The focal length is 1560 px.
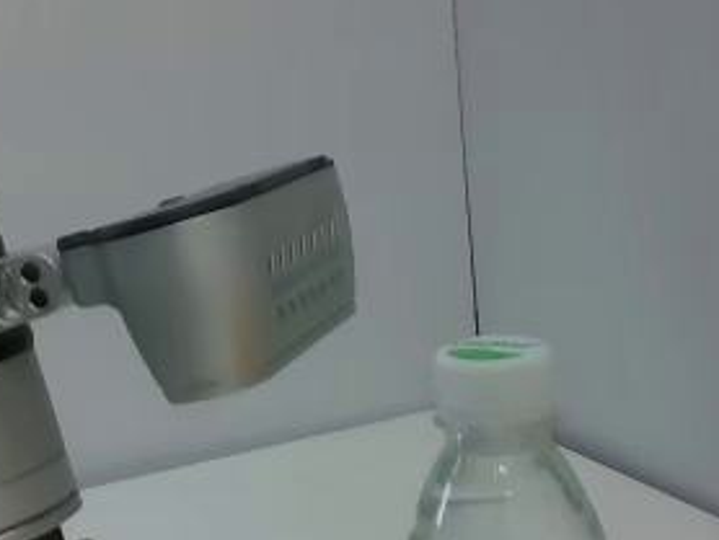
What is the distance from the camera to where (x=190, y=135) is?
2.869 feet

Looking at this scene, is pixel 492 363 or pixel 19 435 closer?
pixel 19 435

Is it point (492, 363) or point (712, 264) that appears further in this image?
point (712, 264)

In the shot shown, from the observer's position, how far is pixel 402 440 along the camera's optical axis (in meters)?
0.917

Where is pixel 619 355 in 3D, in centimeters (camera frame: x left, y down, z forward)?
(-13.6, 4.5, 83.2)

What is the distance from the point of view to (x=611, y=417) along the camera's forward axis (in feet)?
2.786

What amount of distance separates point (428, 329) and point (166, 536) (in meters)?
0.241

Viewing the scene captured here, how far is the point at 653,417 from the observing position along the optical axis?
81.1cm

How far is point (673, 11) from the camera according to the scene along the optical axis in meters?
0.736

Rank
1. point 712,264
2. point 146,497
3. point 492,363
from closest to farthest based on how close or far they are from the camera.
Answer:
point 492,363
point 712,264
point 146,497

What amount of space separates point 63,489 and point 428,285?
2.013ft

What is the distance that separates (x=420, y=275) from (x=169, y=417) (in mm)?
177

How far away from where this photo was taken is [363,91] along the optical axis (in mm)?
916

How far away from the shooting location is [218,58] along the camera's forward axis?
87.3 centimetres

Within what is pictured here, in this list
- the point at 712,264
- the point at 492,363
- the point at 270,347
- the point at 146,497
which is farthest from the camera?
the point at 146,497

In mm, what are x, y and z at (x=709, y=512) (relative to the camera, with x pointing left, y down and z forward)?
(-170, 119, 772)

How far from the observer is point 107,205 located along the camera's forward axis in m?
0.861

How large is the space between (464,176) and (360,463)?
191mm

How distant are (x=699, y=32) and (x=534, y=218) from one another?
192 mm

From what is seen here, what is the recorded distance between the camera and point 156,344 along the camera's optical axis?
1.104ft

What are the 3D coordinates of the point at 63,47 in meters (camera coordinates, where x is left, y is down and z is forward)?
(0.158, -0.118, 0.835)

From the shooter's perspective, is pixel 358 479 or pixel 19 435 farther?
pixel 358 479

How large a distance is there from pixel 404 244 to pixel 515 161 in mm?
91
